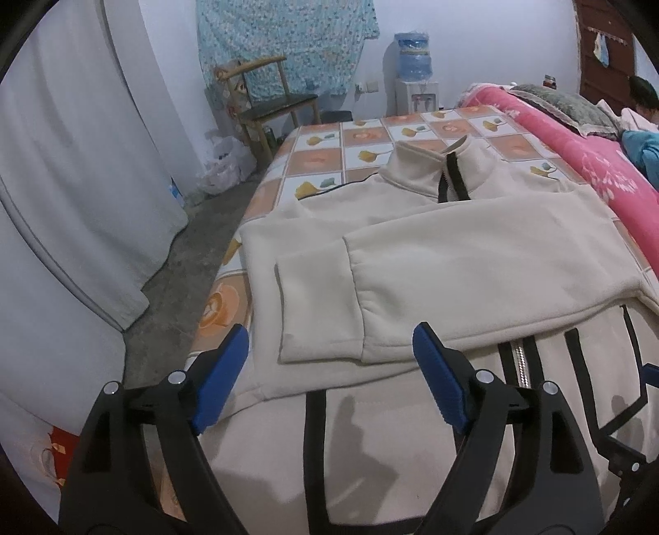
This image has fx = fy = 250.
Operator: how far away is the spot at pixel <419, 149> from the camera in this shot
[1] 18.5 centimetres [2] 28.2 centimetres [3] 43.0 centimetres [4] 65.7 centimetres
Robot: [2] 28.2 centimetres
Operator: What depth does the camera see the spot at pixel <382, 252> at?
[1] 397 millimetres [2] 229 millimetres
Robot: [2] 229 millimetres
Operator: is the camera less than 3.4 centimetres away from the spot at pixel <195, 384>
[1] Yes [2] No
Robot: [2] No
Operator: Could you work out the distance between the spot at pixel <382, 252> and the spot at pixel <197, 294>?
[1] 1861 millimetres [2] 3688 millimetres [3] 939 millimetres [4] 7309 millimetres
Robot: [3] 939 millimetres
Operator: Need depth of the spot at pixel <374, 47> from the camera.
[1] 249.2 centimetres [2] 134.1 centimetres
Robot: [2] 134.1 centimetres
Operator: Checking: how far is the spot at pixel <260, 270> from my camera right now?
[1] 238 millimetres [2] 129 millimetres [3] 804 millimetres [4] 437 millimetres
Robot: [1] 238 millimetres
